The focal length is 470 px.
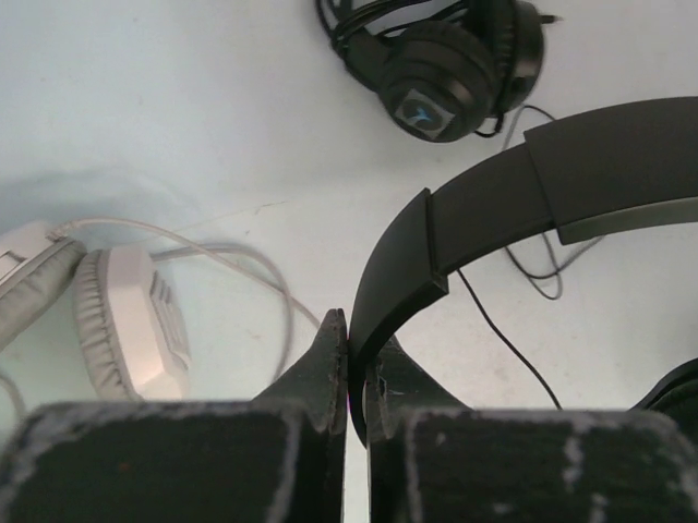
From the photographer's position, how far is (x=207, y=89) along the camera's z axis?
1.302 feet

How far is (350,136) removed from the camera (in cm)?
42.7

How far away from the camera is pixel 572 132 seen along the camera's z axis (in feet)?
0.251

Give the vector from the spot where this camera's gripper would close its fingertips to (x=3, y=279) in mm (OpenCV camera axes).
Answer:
(-200, -8, 123)

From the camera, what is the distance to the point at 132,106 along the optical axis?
0.381m

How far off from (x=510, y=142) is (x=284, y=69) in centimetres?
23.4

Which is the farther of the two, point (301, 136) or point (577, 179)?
point (301, 136)

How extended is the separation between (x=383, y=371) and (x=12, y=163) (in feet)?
1.251

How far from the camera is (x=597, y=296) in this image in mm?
489

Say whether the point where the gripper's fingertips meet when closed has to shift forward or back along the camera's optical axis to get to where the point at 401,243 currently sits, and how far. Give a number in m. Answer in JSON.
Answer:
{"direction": "back", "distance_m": 0.058}

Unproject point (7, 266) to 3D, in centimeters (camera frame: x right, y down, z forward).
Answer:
(-19.6, 0.3, 27.4)

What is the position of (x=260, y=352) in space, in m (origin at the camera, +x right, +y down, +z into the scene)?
(-0.074, 0.076, 0.396)

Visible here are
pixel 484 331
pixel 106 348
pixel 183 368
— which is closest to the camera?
pixel 106 348

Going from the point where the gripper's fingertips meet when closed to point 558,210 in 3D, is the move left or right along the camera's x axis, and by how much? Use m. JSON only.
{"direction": "right", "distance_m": 0.028}

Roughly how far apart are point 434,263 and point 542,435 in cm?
5.0

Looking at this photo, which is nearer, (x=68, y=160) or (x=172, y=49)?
(x=68, y=160)

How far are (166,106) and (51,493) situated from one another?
1.329 ft

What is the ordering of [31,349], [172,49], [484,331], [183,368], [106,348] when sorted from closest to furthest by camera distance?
[106,348] < [183,368] < [31,349] < [172,49] < [484,331]

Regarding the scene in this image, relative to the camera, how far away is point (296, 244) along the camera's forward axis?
409 mm

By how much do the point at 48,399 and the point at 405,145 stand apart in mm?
359

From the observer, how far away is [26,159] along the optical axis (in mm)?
360

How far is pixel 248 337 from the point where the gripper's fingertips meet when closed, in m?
0.264

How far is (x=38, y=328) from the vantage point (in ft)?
1.162

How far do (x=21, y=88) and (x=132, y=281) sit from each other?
0.199 m

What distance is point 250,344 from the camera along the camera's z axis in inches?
15.53

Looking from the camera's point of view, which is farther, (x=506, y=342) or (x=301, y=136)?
(x=506, y=342)

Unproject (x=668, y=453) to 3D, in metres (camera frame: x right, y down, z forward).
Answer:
(0.022, 0.014, 0.032)
